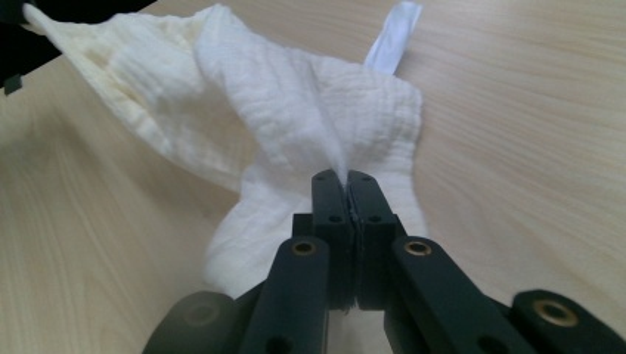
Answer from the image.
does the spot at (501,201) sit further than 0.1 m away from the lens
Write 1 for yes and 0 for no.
1

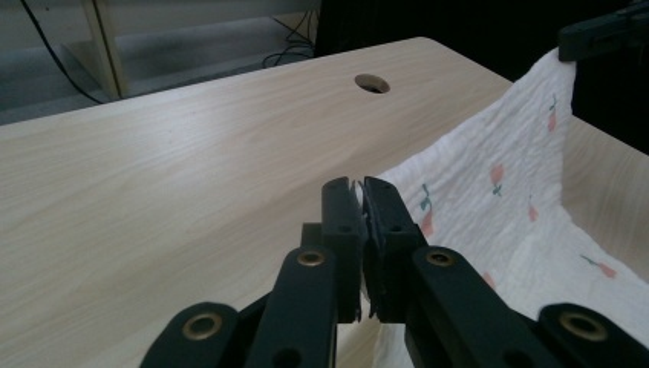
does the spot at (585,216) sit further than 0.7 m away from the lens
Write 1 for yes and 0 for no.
0

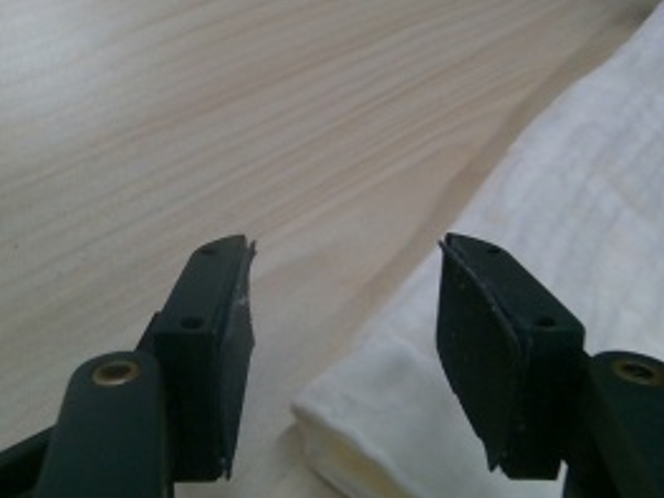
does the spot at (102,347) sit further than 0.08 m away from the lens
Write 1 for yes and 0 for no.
1

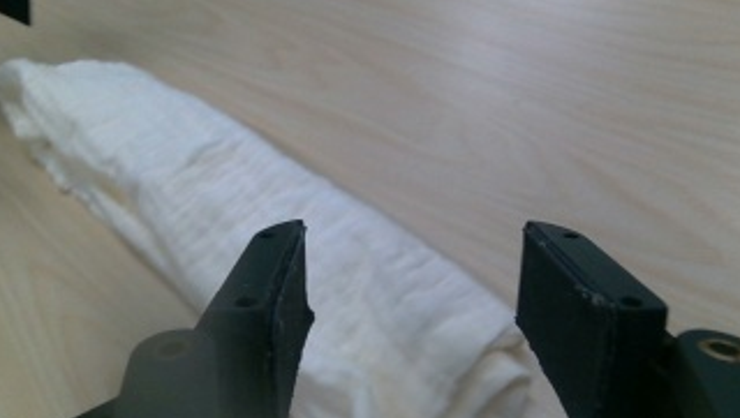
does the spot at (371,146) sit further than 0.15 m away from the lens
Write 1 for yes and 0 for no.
1

